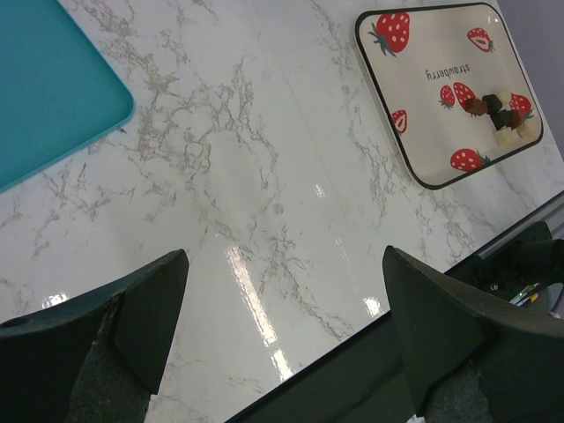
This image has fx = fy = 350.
How far does the surface at (508, 122) lie from the point of view of this shot? (in centimeters) Answer in JSON. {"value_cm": 57.9}
What's the straight distance from the surface at (110, 141) over to the surface at (471, 27)? (in centimeters) Answer in JSON. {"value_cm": 61.1}
Answer this for the image: the surface at (471, 27) closer to the camera than the surface at (315, 147)? Answer in JSON. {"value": false}
Estimate how far from the lens the surface at (173, 160) is. (in centimeters) Answer in JSON. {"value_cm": 34.7}
depth from camera for the surface at (293, 183)
(in centimeters) Answer in JSON. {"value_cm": 40.0}
Say which is nearer to the lens: the surface at (110, 141) or the surface at (261, 18). Answer in JSON. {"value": "surface at (110, 141)"}
What's the distance between the surface at (261, 18) and the surface at (173, 160)? (in centimeters) Answer in JSON. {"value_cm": 21.6}
